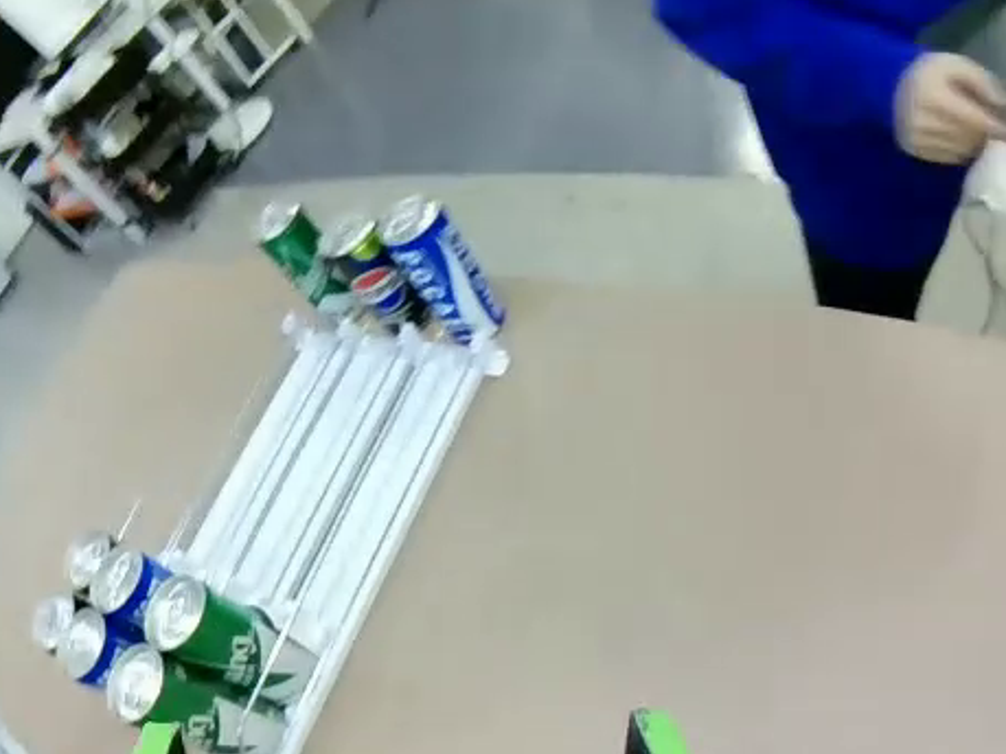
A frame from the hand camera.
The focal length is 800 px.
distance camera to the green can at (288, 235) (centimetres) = 67
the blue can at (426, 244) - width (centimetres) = 5
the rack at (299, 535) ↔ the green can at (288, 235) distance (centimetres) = 26
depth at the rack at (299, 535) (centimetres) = 66
